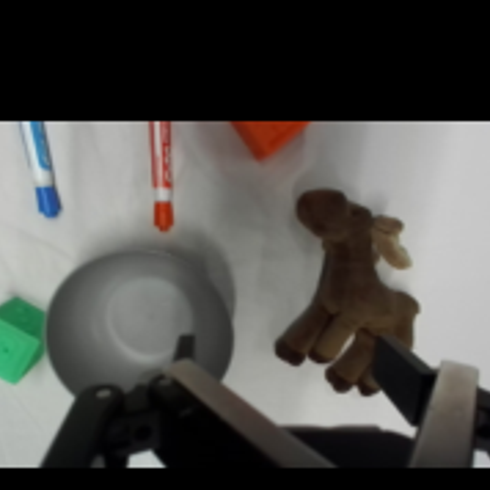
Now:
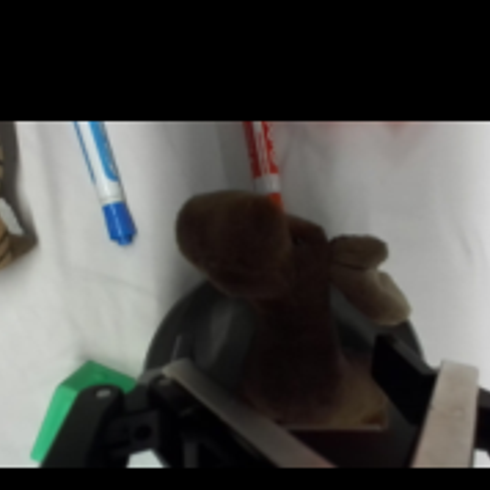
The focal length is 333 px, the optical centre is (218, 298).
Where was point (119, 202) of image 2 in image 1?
[49, 186]
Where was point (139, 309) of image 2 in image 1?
[58, 267]
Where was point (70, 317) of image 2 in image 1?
[4, 264]
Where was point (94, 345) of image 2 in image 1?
[22, 287]
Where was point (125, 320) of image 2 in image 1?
[47, 273]
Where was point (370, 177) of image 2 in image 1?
[236, 203]
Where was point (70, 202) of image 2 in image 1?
[11, 177]
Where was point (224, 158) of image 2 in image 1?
[133, 167]
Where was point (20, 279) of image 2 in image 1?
out of view
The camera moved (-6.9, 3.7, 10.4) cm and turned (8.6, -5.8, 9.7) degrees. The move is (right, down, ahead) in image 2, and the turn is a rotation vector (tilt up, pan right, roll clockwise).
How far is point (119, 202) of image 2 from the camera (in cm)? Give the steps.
In image 1: (49, 186)
Lens distortion: small
With the camera's turn undone = (49, 186) rotated by (-8.6, 5.8, -9.7) degrees = (83, 268)
Disparity in y = 268 - 202 = 66 px
Pixels from centre = 268 - 298 = -30 px
Depth = (focal length * move down - pixels from centre * move ahead) / disparity = (333 * 3.7 - (-30) * 10.4) / 66 = (1232.1 - (-312)) / 66 = 1544.1 / 66 = 23.4 cm
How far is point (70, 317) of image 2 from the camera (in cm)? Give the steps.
In image 1: (4, 264)
Lens distortion: small
With the camera's turn undone = (4, 264) rotated by (-8.6, 5.8, -9.7) degrees = (50, 346)
Disparity in y = 346 - 317 = 29 px
Pixels from centre = 346 - 298 = 48 px
Depth = (focal length * move down - pixels from centre * move ahead) / disparity = (333 * 3.7 - 48 * 10.4) / 29 = (1232.1 - 499.2) / 29 = 732.9 / 29 = 25.3 cm
